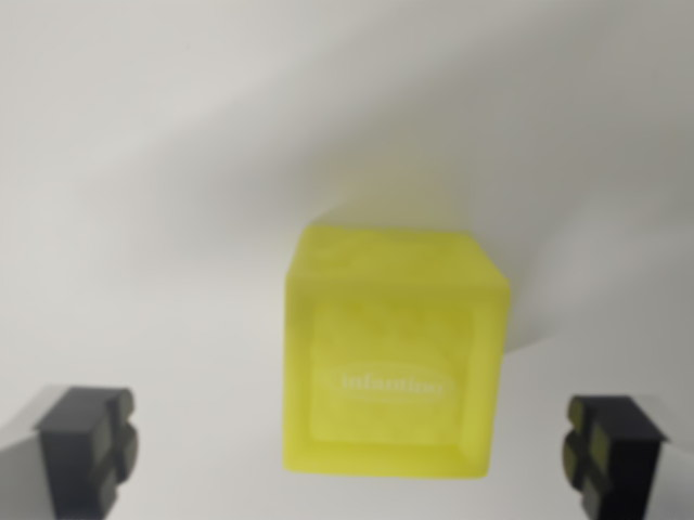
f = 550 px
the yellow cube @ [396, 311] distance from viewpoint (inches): 5
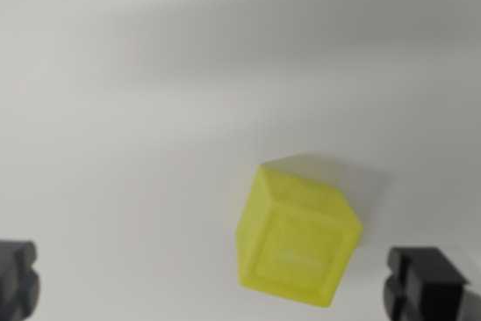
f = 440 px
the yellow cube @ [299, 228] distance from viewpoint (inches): 10
